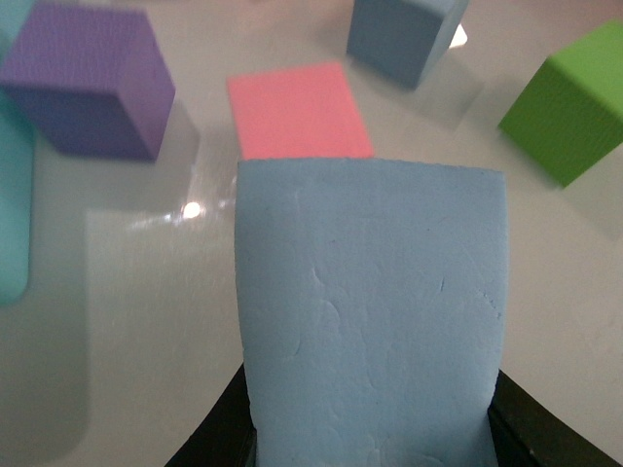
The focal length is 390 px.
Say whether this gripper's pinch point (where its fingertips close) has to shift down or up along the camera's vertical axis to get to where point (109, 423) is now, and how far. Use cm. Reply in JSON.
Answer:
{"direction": "down", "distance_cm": 6.5}

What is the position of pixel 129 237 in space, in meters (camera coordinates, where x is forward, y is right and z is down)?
(0.217, -0.102, -0.001)

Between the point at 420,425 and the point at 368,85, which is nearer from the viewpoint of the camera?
the point at 420,425

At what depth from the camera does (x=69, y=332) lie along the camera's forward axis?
0.195 metres

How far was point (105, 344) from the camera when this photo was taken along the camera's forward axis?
0.194 metres

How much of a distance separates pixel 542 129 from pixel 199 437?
252 mm

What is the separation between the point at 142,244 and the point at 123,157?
5.7 centimetres

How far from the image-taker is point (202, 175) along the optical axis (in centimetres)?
23.6

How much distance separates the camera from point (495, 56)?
0.291m

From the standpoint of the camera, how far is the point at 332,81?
188 mm

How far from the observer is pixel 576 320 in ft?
0.696

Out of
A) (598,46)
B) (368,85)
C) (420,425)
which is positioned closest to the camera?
(420,425)

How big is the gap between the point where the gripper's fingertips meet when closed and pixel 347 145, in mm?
96

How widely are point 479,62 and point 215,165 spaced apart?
0.210 m

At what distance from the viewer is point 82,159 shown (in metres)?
0.236

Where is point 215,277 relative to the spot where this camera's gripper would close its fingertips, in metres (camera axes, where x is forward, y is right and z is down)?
(0.109, -0.061, 0.000)

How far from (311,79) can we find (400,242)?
14.3cm

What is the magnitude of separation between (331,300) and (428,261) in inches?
0.75

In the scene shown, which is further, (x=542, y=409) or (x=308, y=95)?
(x=308, y=95)

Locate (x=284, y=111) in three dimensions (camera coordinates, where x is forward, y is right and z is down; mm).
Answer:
(180, -12, -59)

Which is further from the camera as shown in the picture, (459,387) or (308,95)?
(308,95)

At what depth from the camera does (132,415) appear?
18.2cm

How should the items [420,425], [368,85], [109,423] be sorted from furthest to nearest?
[368,85], [109,423], [420,425]

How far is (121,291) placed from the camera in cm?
20.5

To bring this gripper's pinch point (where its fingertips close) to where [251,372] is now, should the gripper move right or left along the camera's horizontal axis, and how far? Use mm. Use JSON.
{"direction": "left", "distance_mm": 19}

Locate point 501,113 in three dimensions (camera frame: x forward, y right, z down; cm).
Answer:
(26.8, 13.2, -8.7)

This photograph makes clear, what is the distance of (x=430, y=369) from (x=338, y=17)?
0.305 metres
